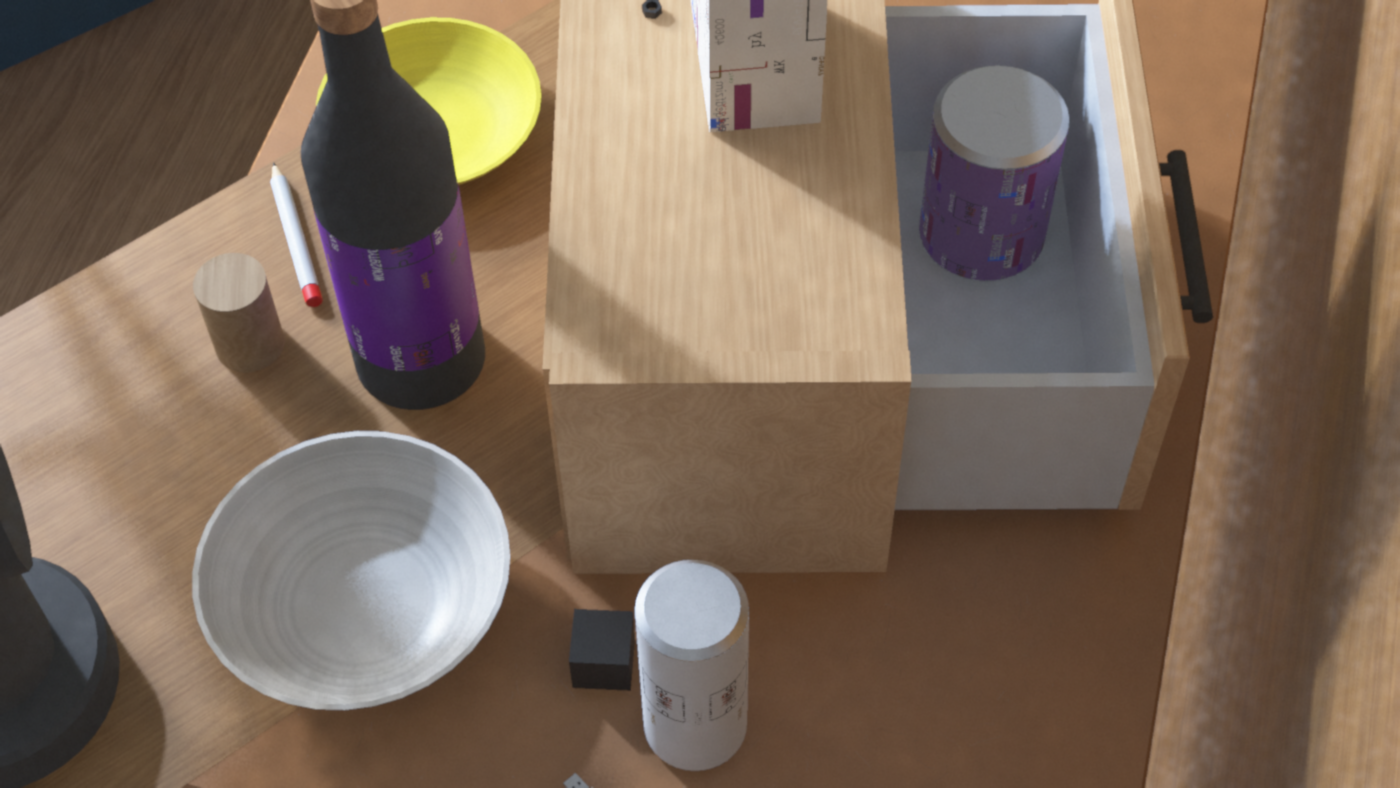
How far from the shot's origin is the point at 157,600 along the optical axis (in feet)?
3.71

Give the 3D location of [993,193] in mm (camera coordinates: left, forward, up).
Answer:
(-160, 1144, 110)

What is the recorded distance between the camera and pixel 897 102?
123.4 cm

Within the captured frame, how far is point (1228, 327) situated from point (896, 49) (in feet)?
2.71

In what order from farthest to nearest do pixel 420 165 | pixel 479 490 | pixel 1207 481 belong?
pixel 1207 481 → pixel 479 490 → pixel 420 165

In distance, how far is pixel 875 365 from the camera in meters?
0.99

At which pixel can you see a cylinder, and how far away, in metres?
[239, 312], 1.164 metres

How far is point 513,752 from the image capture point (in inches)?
42.48

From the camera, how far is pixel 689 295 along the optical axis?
101.0 cm

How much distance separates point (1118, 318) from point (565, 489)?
0.30 metres

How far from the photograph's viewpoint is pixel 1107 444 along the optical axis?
108.0cm

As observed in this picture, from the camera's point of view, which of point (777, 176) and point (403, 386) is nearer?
point (777, 176)

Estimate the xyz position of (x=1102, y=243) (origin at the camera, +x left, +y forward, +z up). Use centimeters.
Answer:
(-21.7, 112.9, 8.1)

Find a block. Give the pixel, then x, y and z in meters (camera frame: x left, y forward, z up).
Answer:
[602,649], at (0.050, 1.077, -0.131)

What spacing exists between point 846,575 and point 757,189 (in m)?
0.23

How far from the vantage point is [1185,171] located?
45.73 inches

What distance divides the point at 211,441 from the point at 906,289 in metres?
0.41

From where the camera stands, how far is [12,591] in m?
1.01
